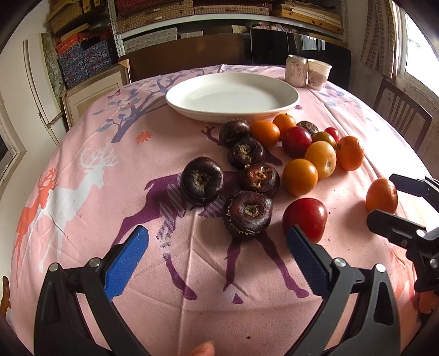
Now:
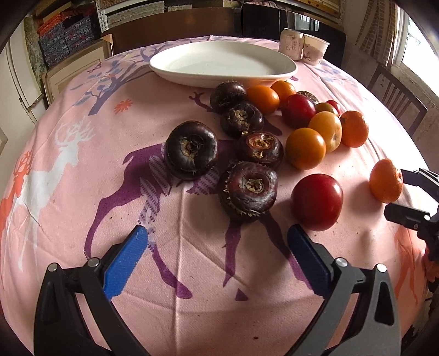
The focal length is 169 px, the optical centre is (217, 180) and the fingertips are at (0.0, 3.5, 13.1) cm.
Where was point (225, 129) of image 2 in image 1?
[231, 162]
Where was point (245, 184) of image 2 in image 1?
[244, 209]
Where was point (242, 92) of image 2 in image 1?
[246, 129]
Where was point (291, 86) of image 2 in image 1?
[291, 119]
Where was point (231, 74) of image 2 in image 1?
[237, 110]
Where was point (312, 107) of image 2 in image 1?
[309, 138]
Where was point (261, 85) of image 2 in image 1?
[264, 120]
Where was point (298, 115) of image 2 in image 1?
[296, 146]
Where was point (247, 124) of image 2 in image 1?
[250, 157]
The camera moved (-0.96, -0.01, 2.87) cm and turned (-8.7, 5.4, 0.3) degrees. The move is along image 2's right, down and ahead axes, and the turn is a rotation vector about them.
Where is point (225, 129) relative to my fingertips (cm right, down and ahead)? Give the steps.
In image 1: (231, 162)
Lens distortion: small
Corrected for the turn = (231, 162) rotated by (8.7, -5.4, -0.3) degrees = (215, 135)
Parallax in x = 215 - 225 = -10 px
Pixels from centre = 215 - 217 = -2 px
Depth = (focal length * move right - pixels from centre * move ahead) / parallax = (169 * (-0.96) - (-2) * 2.87) / (-10) = (-162.24 - (-5.74)) / (-10) = -156.5 / (-10) = 15.7 cm
Right of the camera = (x - centre x) * depth / focal length = (225 - 217) * 15.7 / 169 = 0.7 cm
Down from the camera = (y - centre y) * depth / focal length = (129 - 180) * 15.7 / 169 = -4.7 cm
Offset = (right, down, depth) - fingertips = (0.7, -4.7, 15.7) - (0.0, 3.5, 13.1) = (0.7, -8.2, 2.6) cm
If I closed now, would that point be between the fingertips? no
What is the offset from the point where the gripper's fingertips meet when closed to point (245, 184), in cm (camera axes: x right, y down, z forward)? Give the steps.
In image 1: (244, 209)
Lens distortion: small
Corrected for the turn = (244, 209) rotated by (8.7, -5.4, -0.3) degrees = (228, 183)
Parallax in x = 228 - 245 = -17 px
Pixels from centre = 228 - 217 = 11 px
Depth = (focal length * move right - pixels from centre * move ahead) / parallax = (169 * (-0.96) - 11 * 2.87) / (-17) = (-162.24 - 31.57) / (-17) = -193.81 / (-17) = 11.4 cm
Right of the camera = (x - centre x) * depth / focal length = (245 - 217) * 11.4 / 169 = 1.9 cm
Down from the camera = (y - centre y) * depth / focal length = (184 - 180) * 11.4 / 169 = 0.3 cm
Offset = (right, down, depth) - fingertips = (1.9, 0.3, 11.4) - (0.0, 3.5, 13.1) = (1.9, -3.2, -1.7) cm
If I closed now, would that point be between the fingertips? no
